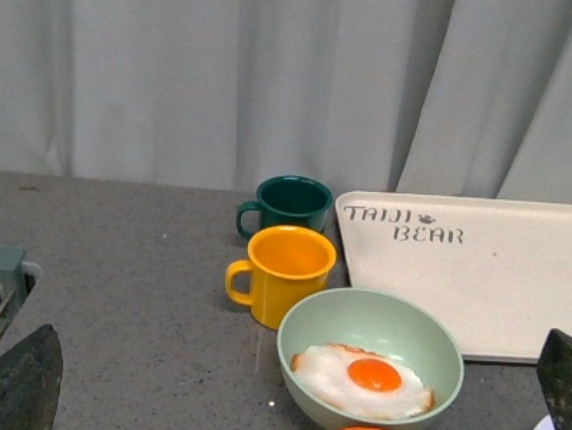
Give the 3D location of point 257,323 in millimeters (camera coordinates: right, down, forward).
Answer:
(-26, 98, 512)

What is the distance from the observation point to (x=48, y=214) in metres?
0.639

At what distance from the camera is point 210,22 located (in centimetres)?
60.9

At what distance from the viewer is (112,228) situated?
2.053 feet

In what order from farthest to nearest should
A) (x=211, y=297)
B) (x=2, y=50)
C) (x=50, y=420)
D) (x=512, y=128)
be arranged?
(x=512, y=128), (x=2, y=50), (x=211, y=297), (x=50, y=420)

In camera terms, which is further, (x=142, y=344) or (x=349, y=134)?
(x=349, y=134)

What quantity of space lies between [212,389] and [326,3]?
0.406 metres

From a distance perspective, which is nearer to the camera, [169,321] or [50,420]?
[50,420]

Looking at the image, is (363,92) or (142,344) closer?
(142,344)

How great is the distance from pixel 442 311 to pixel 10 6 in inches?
21.55

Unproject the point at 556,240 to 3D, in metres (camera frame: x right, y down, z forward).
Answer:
(0.311, 0.030, 0.681)

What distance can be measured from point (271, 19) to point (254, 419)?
1.358 ft

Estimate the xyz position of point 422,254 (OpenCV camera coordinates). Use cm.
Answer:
(14.6, 4.3, 62.9)

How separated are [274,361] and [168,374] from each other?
8.8cm

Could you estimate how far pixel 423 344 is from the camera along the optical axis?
1.484ft

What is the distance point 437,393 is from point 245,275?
208 mm

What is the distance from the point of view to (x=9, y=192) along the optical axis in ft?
2.206

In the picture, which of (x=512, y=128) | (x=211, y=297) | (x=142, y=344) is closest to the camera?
(x=142, y=344)

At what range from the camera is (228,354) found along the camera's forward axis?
472 mm

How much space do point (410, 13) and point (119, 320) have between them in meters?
0.419

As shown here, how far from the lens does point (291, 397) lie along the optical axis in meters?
0.440

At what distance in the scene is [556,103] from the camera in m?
0.644

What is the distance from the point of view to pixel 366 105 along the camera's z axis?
654 mm
